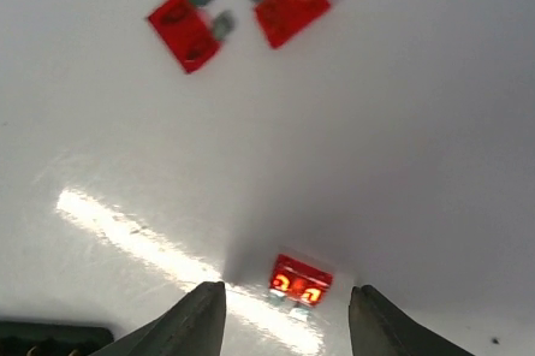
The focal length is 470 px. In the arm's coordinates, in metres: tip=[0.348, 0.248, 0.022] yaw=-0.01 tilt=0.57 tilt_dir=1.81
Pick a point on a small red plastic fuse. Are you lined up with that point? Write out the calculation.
Small red plastic fuse: pixel (285, 10)
Going straight down, the gripper lands at: (280, 286)
Offset right in the picture ~ 0.002 m
Offset up in the picture ~ 0.081 m
Picture right, in the arm's axes = (cos(yaw), sin(yaw)) = (cos(-0.01), sin(-0.01)) = (1.000, -0.010)
Picture up, in the arm's axes = (-sin(yaw), cos(yaw)) = (0.010, 1.000)
Move = offset right * picture right + offset up * picture up = 0.002 * (1.000, -0.010) + 0.081 * (0.010, 1.000) = (0.003, 0.081) m
Target = tip + move = (0.348, 0.248) + (0.003, 0.081) = (0.351, 0.329) m
Distance to move = sqrt(0.003**2 + 0.081**2) = 0.081 m
Lined up (within 0.02 m)? 0.081 >= 0.02, so no
